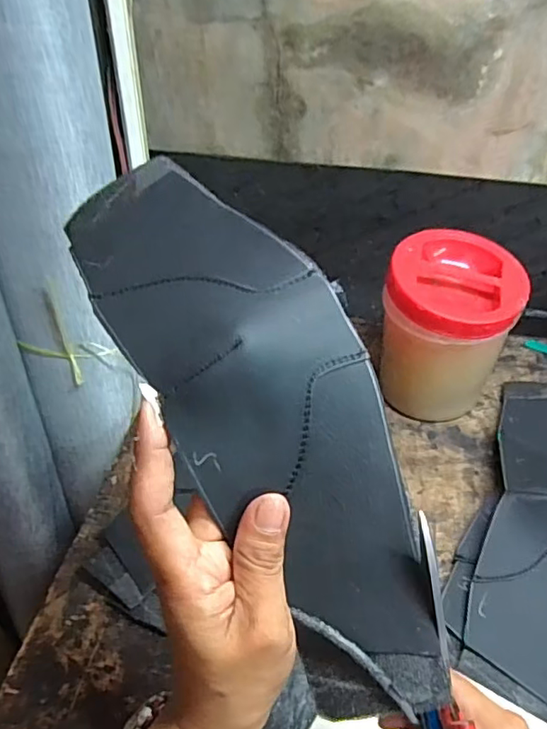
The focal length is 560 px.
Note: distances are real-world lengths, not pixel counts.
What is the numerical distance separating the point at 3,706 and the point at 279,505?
33.2 centimetres

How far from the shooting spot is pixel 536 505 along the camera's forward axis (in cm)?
45.3

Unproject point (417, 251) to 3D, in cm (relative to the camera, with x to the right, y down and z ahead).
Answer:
(13.2, -9.4, 53.9)

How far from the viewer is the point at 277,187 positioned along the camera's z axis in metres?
0.678

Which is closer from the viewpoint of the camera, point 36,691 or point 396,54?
point 36,691

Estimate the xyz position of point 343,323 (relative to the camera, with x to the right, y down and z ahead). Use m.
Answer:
(0.028, -0.013, 0.231)

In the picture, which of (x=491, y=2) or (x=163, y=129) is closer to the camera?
(x=491, y=2)

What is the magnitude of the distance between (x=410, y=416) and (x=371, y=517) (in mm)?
362

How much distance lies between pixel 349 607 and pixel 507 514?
27.5 cm

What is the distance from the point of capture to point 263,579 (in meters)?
0.215

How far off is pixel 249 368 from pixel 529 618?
351 mm

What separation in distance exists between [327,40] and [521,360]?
1.216 feet

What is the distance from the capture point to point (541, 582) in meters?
0.423

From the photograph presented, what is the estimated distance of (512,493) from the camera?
462 mm

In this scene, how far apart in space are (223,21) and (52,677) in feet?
1.976

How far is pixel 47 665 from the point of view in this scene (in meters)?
0.405

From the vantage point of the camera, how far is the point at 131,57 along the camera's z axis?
56.2 centimetres

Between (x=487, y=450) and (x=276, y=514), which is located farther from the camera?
(x=487, y=450)

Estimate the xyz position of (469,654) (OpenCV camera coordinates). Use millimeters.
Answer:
(150, 222, 390)

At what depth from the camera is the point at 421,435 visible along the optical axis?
0.564 metres

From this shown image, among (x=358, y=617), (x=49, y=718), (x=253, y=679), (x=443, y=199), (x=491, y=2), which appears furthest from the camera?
(x=443, y=199)

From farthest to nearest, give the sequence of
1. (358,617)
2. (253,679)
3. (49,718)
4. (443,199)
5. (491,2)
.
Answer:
(443,199)
(491,2)
(49,718)
(358,617)
(253,679)

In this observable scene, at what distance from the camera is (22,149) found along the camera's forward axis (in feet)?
1.530
